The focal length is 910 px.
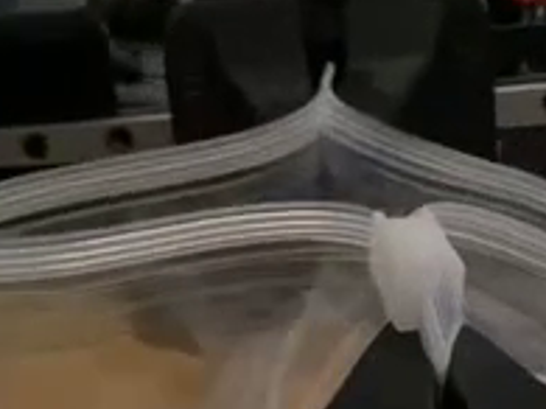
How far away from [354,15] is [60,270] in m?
0.091

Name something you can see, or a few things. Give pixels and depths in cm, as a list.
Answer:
- bag (141, 351): 14.1 cm

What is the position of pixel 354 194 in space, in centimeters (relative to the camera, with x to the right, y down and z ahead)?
(1.3, -0.2, 14.0)

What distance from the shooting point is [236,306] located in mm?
135

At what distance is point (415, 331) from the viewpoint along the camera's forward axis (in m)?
0.099

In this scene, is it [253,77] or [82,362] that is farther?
[253,77]

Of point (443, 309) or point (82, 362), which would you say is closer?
point (443, 309)

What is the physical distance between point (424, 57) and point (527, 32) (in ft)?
0.132

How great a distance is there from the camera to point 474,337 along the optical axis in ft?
0.318

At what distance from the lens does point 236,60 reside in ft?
0.627

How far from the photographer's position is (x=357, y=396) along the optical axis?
81mm

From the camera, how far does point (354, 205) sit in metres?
0.134

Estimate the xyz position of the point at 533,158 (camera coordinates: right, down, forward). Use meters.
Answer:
(0.062, -0.011, 0.212)

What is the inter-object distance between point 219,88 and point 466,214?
0.077 m

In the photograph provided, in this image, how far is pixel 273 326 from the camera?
134mm

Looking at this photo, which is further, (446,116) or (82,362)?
(446,116)

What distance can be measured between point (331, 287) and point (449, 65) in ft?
0.250

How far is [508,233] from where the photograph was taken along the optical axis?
13.2cm
